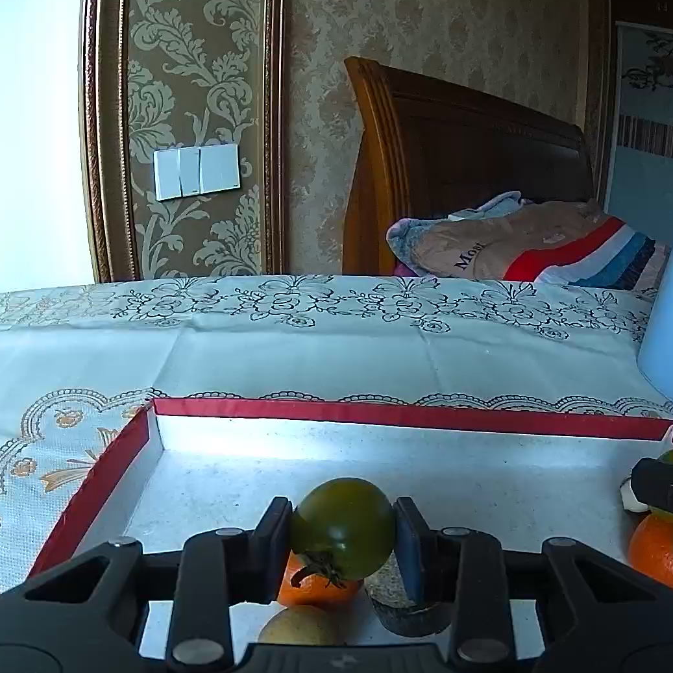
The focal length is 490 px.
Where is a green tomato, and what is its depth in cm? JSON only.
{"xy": [341, 527], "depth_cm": 13.5}
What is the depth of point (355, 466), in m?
0.260
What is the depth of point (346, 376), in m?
0.351
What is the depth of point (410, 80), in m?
1.085
